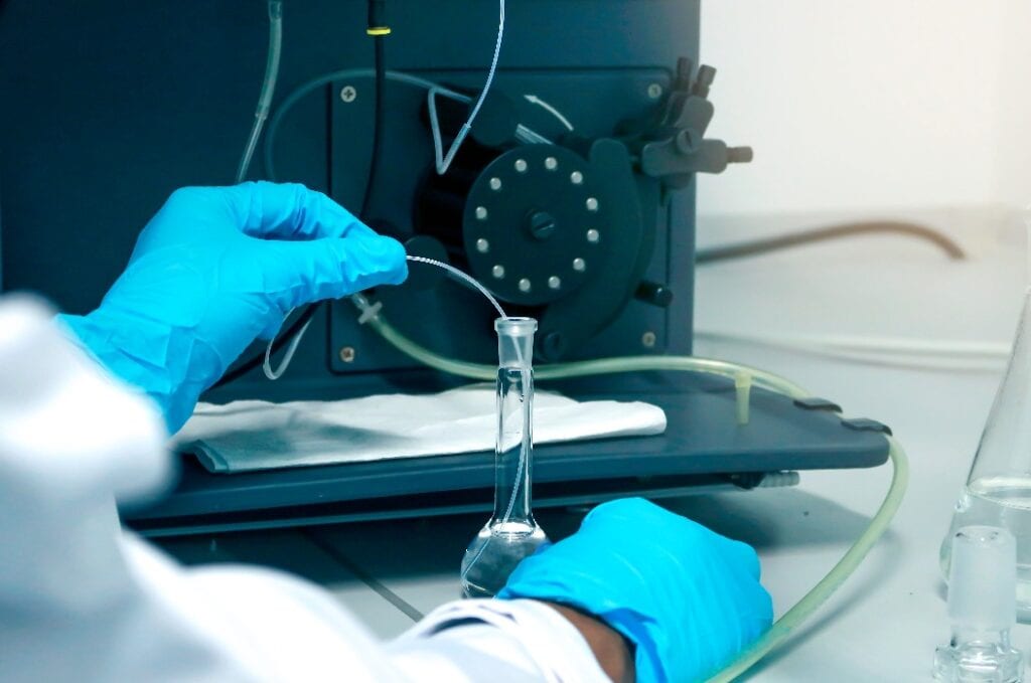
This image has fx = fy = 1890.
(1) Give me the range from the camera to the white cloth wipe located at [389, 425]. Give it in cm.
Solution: Maybe 86.0 centimetres.
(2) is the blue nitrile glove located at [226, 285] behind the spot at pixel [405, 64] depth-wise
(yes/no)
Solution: No.
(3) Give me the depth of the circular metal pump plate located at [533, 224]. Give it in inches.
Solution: Estimated at 36.2 inches.
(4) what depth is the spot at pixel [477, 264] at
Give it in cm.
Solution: The depth is 92.1 centimetres.
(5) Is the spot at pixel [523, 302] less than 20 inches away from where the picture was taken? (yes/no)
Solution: No.
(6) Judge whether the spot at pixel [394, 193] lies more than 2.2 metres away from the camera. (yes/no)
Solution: No.
